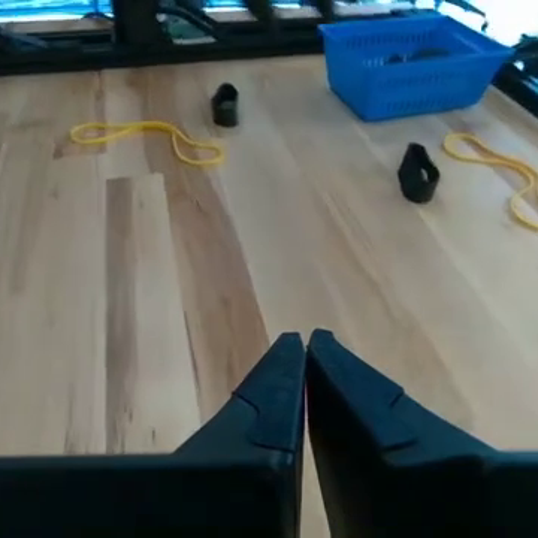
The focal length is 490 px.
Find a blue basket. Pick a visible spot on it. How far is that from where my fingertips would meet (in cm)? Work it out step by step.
Where the fingertips would meet: pixel (310, 351), depth ≈ 10.9 cm
Blue basket: pixel (389, 88), depth ≈ 43.0 cm
Forward = object depth - fingertip depth = 43.0 - 10.9 = 32.1 cm
Right of the fingertips ≈ 10.1 cm
Down from the fingertips ≈ -17.8 cm
Distance = sqrt(forward^2 + right^2 + down^2) = sqrt(32.1^2 + 10.1^2 + (-17.8)^2) = 38.1 cm
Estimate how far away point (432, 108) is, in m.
0.46
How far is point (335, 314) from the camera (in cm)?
28.3
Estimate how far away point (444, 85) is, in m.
0.45
